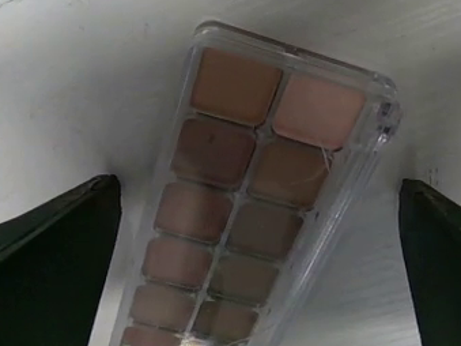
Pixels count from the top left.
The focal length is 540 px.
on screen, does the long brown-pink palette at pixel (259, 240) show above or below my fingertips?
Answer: below
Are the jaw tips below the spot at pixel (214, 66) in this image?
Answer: yes
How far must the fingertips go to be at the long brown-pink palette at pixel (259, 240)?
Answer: 1.6 cm
